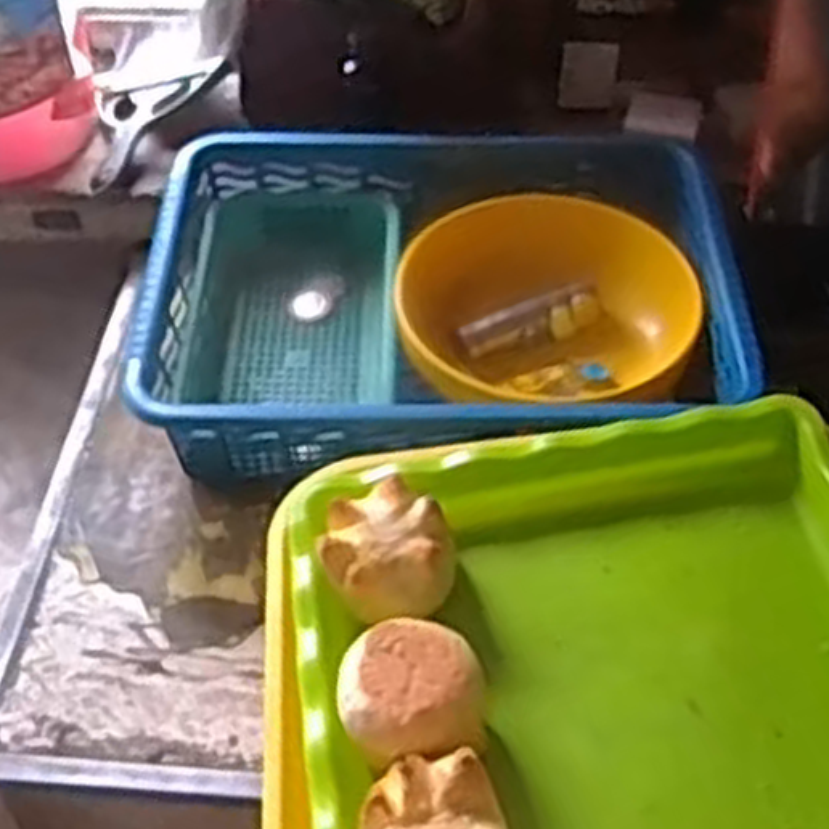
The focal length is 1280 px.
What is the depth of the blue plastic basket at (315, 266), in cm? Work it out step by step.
Edges: (124, 344), (762, 344)
Actual size: about 40.5 cm
Size in the image = 762 - 124 = 638 px
Depth = focal length * actual size / size in the image = 1280 * 40.5 / 638 = 81.3 cm
